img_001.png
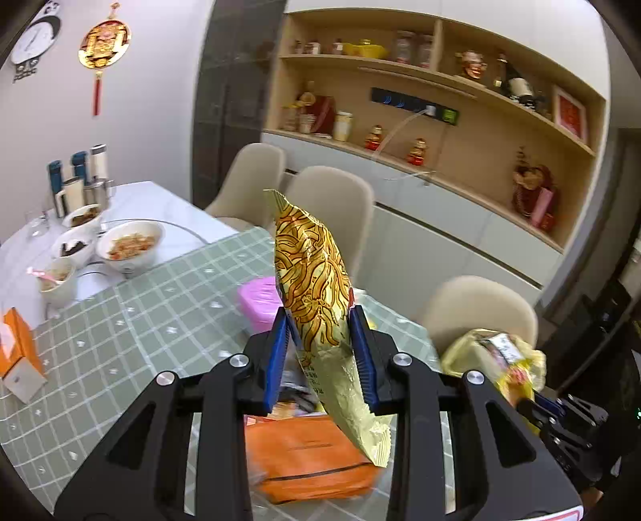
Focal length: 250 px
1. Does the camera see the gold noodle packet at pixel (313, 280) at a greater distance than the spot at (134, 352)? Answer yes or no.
No.
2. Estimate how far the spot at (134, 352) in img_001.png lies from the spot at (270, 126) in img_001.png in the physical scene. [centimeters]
134.4 cm.
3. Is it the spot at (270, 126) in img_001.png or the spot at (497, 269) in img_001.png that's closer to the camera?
The spot at (497, 269) in img_001.png.
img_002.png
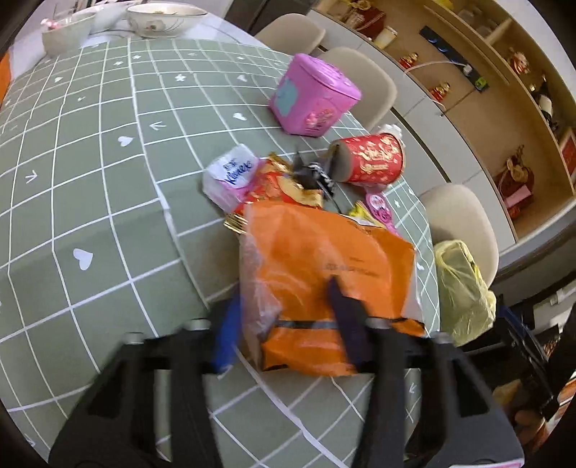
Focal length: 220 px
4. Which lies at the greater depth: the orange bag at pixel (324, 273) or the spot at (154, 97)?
The spot at (154, 97).
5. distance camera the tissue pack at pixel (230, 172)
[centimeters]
17.1 cm.
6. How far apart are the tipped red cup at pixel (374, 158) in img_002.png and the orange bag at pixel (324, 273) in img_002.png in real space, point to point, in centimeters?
17.1 cm.
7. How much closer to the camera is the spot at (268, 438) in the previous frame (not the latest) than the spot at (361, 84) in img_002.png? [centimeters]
51.0 cm.
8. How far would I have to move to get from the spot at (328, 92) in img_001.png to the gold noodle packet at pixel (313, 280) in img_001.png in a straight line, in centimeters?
152.0 cm.
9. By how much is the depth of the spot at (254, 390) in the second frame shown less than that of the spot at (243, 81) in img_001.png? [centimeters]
109.4 cm.
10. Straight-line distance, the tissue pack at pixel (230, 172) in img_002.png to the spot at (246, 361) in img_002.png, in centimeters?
14.1 cm.
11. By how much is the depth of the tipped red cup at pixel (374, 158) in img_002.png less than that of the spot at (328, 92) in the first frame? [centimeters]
102.5 cm.
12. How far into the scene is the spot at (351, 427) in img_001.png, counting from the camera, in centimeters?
10.6 cm.
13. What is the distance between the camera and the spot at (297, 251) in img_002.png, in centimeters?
12.4 cm.
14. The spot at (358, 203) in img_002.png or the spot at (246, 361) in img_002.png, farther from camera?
The spot at (358, 203) in img_002.png.
